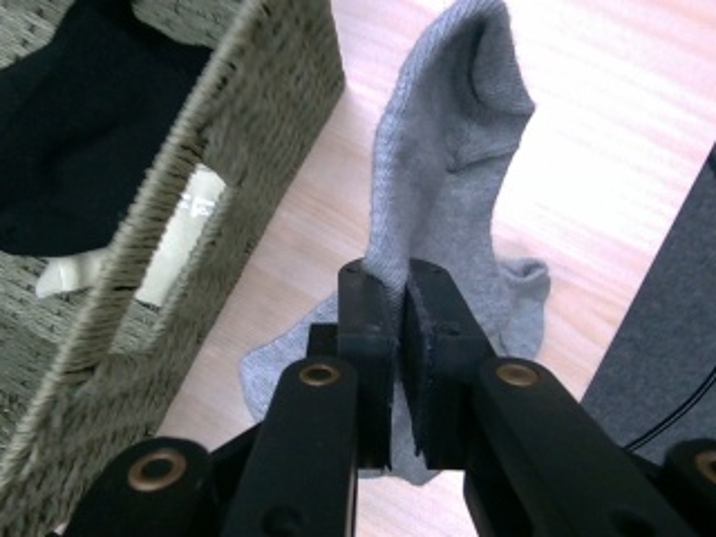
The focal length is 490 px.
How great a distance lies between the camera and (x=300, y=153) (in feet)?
0.854

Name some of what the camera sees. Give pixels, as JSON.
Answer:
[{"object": "grey sock", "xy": [444, 168]}, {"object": "basket wall", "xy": [198, 191]}]

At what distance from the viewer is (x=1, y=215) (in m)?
0.243

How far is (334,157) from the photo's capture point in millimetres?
273

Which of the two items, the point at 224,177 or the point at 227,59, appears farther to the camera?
the point at 224,177

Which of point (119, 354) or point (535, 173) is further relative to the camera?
point (535, 173)

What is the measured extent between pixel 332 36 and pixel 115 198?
14.0cm

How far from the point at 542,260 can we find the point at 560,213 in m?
0.027

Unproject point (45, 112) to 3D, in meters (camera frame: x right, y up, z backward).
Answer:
(-0.158, 0.079, -0.240)

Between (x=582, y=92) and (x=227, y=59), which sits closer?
(x=227, y=59)

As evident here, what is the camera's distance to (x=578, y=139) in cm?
26.1

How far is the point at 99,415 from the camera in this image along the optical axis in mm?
190

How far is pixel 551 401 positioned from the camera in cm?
6.7

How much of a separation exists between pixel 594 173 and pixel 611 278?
56 mm

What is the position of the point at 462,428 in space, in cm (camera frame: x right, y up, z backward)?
(1.7, -2.7, -8.1)

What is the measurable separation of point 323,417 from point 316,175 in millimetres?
222

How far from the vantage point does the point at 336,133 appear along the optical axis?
0.897 ft

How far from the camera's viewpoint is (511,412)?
0.212 feet
